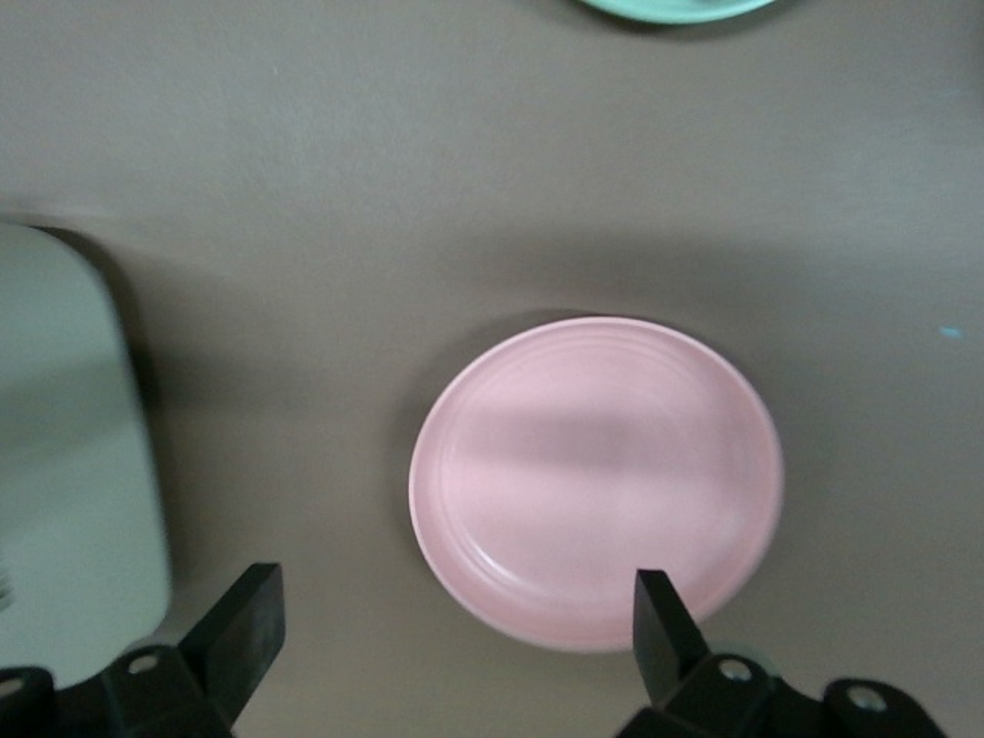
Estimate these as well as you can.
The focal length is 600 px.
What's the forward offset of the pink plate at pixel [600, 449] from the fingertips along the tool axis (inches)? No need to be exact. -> Around 7 inches
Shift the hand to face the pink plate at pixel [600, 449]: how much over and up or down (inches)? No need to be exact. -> 3 inches to the right and 0 inches up
